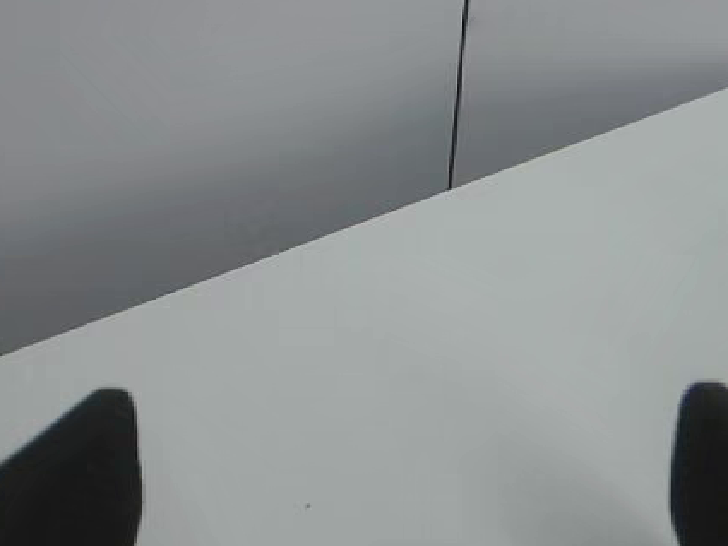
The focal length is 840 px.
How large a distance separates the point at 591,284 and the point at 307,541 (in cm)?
26.7

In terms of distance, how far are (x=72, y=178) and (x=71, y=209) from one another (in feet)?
0.076

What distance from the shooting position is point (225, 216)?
636mm

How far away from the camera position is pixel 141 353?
511 mm

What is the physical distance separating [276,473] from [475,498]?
0.334 ft

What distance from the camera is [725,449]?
10.4 centimetres

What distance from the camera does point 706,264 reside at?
593 mm

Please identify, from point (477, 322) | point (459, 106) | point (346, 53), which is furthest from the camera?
point (459, 106)

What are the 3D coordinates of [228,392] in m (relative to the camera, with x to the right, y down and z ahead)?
(-0.076, 0.067, 0.486)

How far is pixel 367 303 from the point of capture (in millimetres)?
547

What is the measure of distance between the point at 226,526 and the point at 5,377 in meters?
0.169

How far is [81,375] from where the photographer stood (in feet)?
1.634

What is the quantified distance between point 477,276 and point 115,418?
47.6cm

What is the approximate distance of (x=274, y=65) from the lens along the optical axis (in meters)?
0.582

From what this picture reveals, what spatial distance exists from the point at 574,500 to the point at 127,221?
1.140ft

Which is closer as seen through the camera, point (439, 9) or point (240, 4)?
point (240, 4)

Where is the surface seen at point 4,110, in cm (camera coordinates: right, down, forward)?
(-21.3, -9.7, 50.3)

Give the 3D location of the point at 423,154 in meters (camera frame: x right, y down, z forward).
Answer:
(0.051, -0.101, 0.713)

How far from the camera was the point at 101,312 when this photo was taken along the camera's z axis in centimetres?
62.2

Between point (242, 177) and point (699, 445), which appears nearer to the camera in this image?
point (699, 445)

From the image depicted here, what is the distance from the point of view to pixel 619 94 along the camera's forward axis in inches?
30.92

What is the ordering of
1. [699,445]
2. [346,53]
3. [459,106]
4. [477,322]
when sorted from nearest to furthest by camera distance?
[699,445] → [477,322] → [346,53] → [459,106]

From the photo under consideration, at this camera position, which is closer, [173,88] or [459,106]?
[173,88]
